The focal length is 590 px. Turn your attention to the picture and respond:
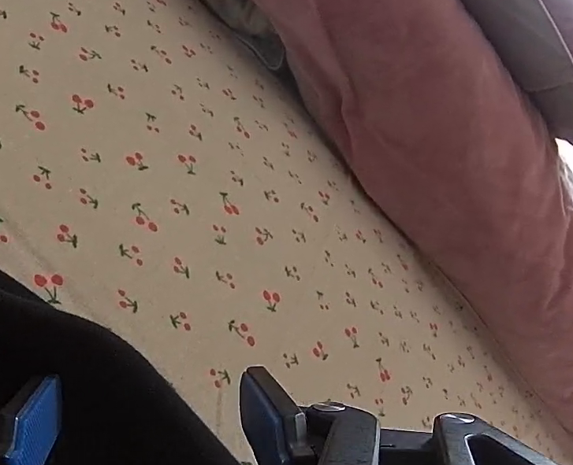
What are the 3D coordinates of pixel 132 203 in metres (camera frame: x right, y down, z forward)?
(-0.080, -0.015, 0.297)

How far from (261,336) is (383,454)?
8.95 inches

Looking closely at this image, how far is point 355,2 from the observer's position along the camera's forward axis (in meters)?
0.472

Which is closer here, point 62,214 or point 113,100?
point 62,214

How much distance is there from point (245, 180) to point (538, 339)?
14.43 inches

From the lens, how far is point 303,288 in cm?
37.3

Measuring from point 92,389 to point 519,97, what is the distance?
55.2cm

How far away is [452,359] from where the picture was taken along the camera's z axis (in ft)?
1.635

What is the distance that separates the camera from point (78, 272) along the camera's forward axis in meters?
0.243

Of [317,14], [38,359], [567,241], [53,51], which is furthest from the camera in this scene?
[567,241]

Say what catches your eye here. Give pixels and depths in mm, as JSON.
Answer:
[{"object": "pink duvet", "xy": [352, 27], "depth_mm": 479}, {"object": "cherry-print sheet", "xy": [124, 137], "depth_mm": 324}]

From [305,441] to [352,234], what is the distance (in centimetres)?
37.8

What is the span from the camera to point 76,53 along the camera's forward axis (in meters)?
0.329

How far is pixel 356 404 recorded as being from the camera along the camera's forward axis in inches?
13.98

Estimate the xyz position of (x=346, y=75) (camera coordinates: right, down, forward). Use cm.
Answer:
(5.6, -13.6, 50.2)

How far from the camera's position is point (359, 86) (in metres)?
0.502

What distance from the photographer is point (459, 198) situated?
513mm

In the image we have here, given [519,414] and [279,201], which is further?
[519,414]
